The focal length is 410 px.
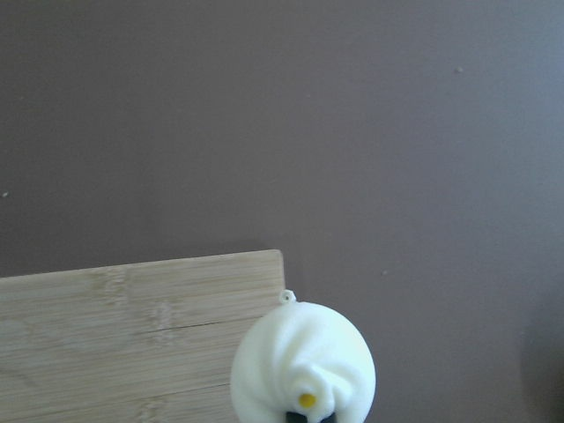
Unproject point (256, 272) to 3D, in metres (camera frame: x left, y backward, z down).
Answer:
(0.013, -0.198, 0.028)

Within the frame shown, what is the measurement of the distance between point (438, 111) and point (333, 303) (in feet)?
0.425

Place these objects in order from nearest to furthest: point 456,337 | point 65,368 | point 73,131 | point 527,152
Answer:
point 65,368, point 73,131, point 456,337, point 527,152

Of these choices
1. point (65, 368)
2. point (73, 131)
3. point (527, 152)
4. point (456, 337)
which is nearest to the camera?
point (65, 368)

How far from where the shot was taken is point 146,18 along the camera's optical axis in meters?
0.221

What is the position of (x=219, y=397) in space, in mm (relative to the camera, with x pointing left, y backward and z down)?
(29, -191, 86)

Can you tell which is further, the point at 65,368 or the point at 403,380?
the point at 403,380

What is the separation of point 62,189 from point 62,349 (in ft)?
0.253

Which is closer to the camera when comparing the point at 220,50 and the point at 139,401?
the point at 139,401

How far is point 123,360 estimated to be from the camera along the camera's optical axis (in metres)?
0.185

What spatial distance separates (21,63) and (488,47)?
0.267 meters

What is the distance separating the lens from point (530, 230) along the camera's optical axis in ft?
0.808

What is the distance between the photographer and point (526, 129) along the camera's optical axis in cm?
25.3

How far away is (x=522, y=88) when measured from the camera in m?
0.255

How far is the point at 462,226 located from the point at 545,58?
12.6 cm

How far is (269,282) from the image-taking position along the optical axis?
0.199 meters

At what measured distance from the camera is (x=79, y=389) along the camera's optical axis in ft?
0.592

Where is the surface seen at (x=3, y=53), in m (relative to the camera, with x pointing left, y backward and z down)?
(0.141, -0.207, -0.082)

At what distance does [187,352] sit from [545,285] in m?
0.210

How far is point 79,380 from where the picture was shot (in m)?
0.181

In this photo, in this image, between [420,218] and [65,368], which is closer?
[65,368]

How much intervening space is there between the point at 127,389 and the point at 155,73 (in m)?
0.158

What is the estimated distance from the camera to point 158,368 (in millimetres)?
187
